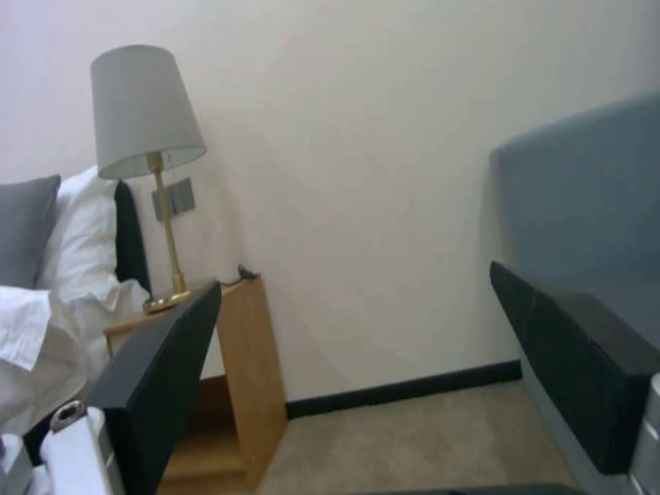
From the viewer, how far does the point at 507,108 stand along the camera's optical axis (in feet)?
3.398

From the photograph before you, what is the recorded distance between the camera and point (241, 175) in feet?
4.077

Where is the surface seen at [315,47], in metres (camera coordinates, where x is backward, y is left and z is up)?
(-1.139, 0.050, 0.500)

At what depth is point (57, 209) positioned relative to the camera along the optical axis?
1146mm

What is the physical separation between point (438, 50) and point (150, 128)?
34.83 inches

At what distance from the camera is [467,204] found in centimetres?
108.5

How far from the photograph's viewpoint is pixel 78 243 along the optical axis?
1158 mm

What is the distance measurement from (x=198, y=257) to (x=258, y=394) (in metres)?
0.483

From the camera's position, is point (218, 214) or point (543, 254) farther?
point (218, 214)

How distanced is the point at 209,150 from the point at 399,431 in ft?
3.242

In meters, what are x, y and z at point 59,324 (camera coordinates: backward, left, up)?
(-0.814, 0.659, -0.146)

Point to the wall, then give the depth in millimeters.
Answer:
(368, 372), 1205 millimeters

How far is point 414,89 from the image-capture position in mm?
1088

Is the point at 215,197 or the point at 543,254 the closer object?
the point at 543,254

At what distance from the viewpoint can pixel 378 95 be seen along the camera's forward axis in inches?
43.83

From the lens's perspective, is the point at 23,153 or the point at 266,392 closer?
the point at 266,392

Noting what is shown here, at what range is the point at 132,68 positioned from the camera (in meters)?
0.963

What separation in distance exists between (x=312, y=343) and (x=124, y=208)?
825mm
